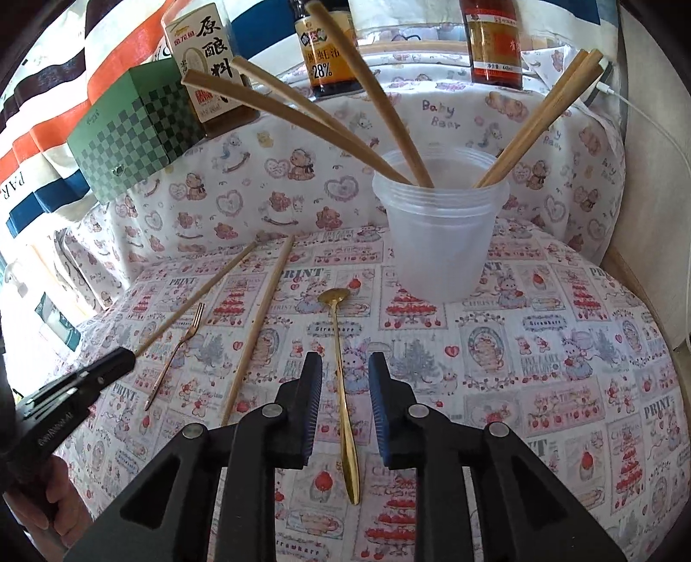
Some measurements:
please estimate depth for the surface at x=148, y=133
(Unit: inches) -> The surface at x=148, y=133 sits about 7.2 in away.
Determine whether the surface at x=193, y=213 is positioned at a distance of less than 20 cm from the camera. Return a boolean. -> false
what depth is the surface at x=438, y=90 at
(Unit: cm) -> It's 18.1 cm away.
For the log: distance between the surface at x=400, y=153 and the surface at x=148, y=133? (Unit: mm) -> Estimated: 258 mm.
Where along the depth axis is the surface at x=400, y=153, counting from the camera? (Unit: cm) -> Maybe 18.3 cm.
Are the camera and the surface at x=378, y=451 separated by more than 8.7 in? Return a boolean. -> false
